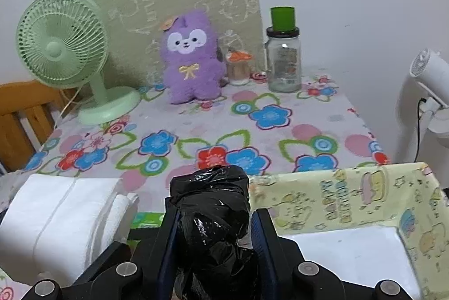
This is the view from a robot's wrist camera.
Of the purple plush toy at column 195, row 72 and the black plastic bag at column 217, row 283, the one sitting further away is the purple plush toy.
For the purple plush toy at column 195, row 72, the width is 12.3 cm.
